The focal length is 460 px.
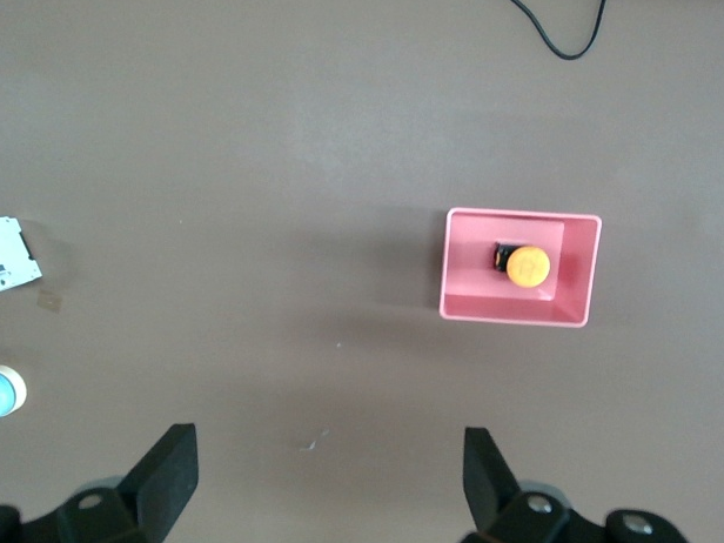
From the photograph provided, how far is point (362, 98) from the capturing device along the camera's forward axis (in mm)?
484

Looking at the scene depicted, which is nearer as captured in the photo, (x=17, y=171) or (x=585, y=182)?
(x=585, y=182)

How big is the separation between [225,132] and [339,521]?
493 mm

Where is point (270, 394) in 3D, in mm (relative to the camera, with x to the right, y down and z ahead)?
(-110, 149, 551)

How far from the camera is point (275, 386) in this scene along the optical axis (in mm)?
549

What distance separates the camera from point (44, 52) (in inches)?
19.52

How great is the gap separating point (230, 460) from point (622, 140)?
0.587m

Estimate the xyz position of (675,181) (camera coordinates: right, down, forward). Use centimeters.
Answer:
(33.5, -9.6, 47.9)

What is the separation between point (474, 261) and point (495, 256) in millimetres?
28

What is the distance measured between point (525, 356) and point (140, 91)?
20.68 inches

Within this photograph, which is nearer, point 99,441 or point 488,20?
point 488,20

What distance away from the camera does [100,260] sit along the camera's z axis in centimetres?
53.4

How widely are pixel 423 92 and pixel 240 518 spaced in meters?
0.567

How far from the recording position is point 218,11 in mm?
478

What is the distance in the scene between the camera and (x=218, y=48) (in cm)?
48.4

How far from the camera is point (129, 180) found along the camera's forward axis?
51.5 centimetres

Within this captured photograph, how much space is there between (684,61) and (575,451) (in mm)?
445

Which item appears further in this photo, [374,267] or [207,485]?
[207,485]

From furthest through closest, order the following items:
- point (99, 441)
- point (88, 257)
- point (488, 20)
1. point (99, 441)
2. point (88, 257)
3. point (488, 20)

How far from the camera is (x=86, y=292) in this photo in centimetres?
54.2

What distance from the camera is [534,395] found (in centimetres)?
53.1

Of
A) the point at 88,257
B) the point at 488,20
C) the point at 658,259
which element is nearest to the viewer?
the point at 488,20

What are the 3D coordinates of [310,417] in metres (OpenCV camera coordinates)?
(-0.062, 0.178, 0.554)
